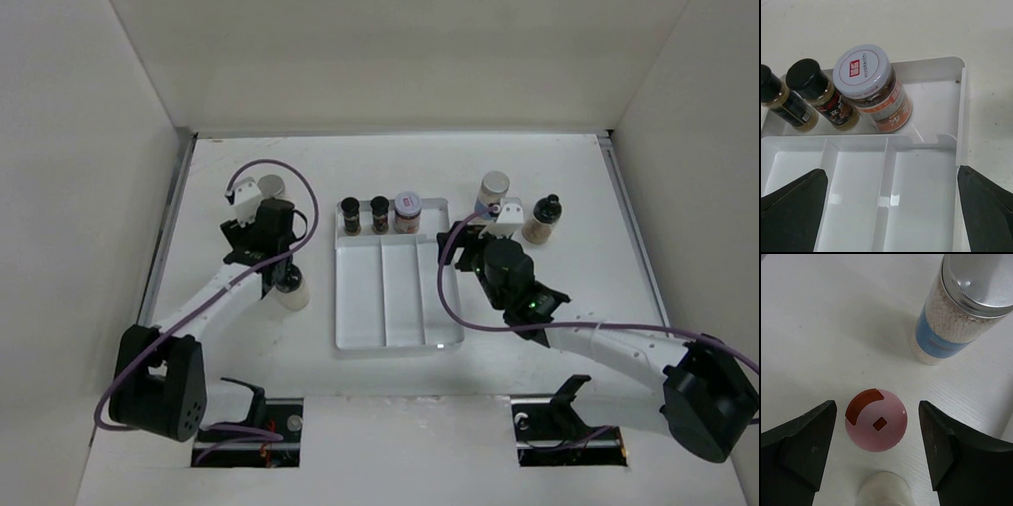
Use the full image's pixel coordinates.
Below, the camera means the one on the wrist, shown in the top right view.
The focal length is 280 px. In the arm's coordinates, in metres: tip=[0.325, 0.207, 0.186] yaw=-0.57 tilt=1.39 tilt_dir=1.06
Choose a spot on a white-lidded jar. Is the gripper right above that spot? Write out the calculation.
White-lidded jar: pixel (872, 85)
Going straight down, the gripper lands at: (947, 230)
Offset right in the image ~ -0.046 m
Offset up in the image ~ 0.121 m
Image right, in the arm's axes = (cos(yaw), sin(yaw)) = (cos(-0.57), sin(-0.57)) = (0.842, -0.540)
Image up, in the arm's axes = (-sin(yaw), cos(yaw)) = (0.540, 0.842)
Move = offset right * image right + offset up * image up = -0.046 * (0.842, -0.540) + 0.121 * (0.540, 0.842) = (0.027, 0.127) m
Target = tip + move = (0.325, 0.207) + (0.027, 0.127) = (0.352, 0.334) m
Length of the move = sqrt(0.027**2 + 0.127**2) = 0.130 m
Lined up (within 0.02 m)? 0.130 >= 0.02, so no
